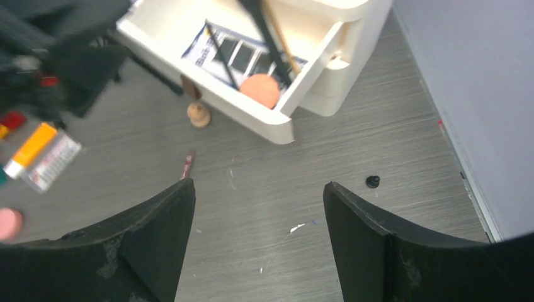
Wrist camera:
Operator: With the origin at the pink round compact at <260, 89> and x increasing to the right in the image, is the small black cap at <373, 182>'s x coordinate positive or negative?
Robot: Positive.
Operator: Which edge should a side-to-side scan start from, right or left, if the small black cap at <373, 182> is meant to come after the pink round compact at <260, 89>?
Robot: Left.
